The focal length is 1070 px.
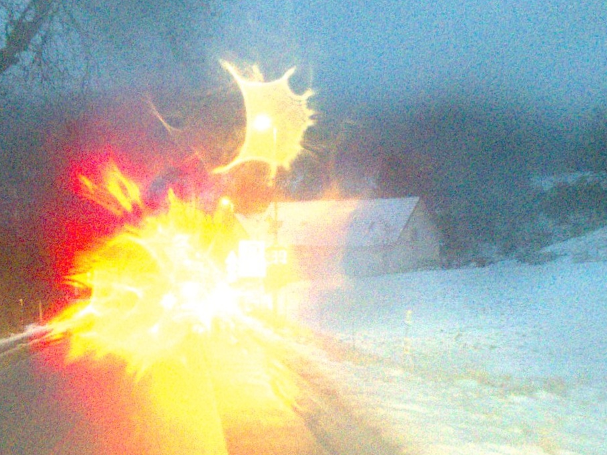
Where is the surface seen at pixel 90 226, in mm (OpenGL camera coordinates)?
(-13563, 41, -67781)

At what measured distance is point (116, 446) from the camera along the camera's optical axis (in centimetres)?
902

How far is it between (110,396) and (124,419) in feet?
8.43

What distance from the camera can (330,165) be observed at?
50.3m

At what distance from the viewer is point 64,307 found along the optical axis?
180ft

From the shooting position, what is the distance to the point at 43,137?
6924 cm

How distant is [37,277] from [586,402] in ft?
128

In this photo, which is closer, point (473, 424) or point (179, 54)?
point (473, 424)

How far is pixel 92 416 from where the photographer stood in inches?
436

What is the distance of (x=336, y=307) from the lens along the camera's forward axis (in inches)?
1977

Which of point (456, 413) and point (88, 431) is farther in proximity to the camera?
point (456, 413)

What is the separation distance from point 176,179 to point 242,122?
399 centimetres

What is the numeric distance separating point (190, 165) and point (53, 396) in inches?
1457

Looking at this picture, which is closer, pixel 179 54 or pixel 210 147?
pixel 179 54

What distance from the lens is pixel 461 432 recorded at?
968 centimetres

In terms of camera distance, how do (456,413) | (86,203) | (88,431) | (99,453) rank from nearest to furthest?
(99,453) → (88,431) → (456,413) → (86,203)

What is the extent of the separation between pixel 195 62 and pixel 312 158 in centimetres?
2534

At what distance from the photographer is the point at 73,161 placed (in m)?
69.9

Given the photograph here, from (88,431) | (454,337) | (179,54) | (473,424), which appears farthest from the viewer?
(454,337)

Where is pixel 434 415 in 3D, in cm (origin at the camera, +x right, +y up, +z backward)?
(136, -187, -1120)

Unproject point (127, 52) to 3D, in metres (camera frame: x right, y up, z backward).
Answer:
(-5.14, 4.89, -31.39)

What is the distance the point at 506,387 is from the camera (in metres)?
15.5

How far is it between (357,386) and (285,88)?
3634 cm
